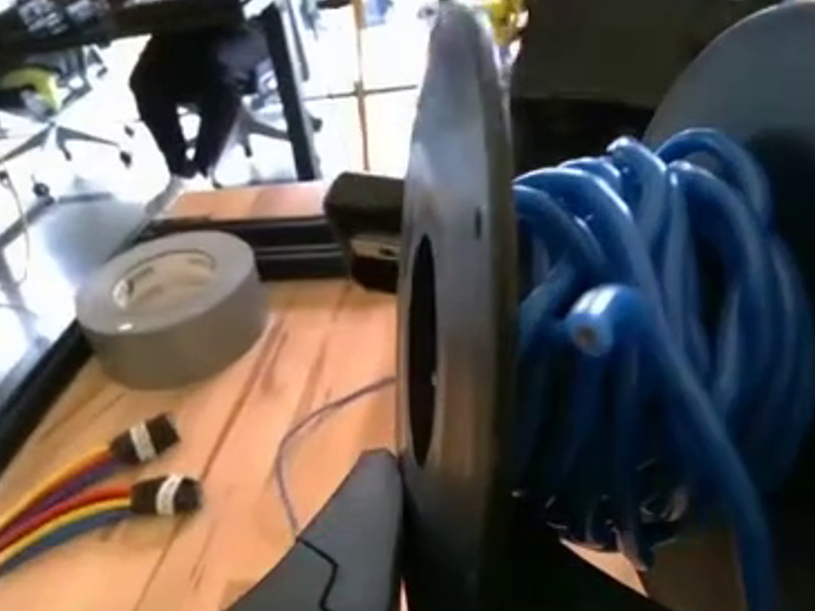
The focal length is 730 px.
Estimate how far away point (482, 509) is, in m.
0.06
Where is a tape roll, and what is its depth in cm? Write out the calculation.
Location: (171, 309)
Edges: (86, 334), (261, 287)
Span in pixels = √((261 − 86)² + (334 − 287)²) = 181 px
True span ≈ 12.8 cm
Depth = focal length × true span / span in pixels = 730 × 12.8 / 181 = 51.6 cm
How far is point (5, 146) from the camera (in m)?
3.42
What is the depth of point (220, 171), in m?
2.85
